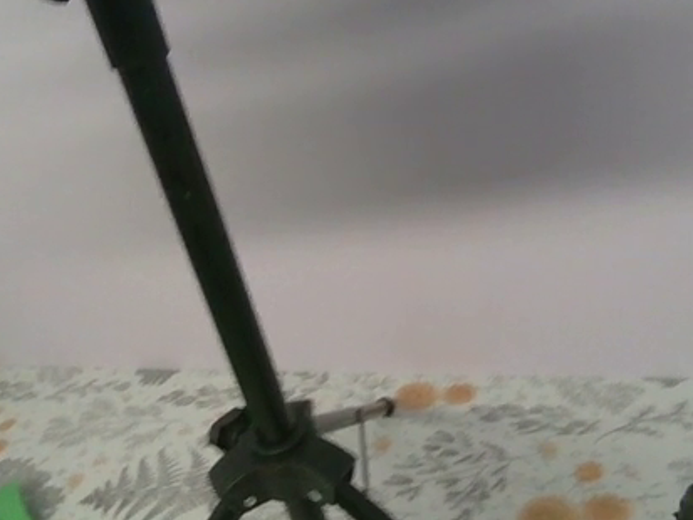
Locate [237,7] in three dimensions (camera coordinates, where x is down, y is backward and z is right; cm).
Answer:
(-19.5, -55.6, -8.5)

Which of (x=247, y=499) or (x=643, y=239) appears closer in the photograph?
(x=247, y=499)

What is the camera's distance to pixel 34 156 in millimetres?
698

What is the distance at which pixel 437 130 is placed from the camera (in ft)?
1.848

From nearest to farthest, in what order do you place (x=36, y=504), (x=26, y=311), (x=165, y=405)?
(x=36, y=504), (x=165, y=405), (x=26, y=311)

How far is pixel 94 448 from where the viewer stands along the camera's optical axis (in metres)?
0.706

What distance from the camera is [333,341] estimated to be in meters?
0.711

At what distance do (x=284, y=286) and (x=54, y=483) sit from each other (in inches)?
11.51

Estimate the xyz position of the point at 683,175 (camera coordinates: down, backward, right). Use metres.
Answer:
(-0.060, -0.528, 0.240)

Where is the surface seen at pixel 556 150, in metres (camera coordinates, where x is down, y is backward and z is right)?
(-0.081, -0.545, 0.154)

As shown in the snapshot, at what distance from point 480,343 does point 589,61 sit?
26.6 cm

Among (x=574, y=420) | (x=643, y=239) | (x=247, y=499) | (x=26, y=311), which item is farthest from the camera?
(x=26, y=311)

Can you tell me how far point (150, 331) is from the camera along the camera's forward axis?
78.3 centimetres

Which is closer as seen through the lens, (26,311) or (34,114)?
(34,114)

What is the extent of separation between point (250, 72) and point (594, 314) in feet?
1.136

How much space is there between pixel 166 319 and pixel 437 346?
0.291 meters

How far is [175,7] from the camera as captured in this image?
0.571 metres

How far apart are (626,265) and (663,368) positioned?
106 millimetres

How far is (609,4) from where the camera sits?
0.482m

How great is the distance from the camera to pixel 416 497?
0.564m

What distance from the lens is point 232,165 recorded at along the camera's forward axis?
25.00 inches

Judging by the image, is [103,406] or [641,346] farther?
[103,406]

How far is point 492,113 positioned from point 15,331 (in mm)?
629
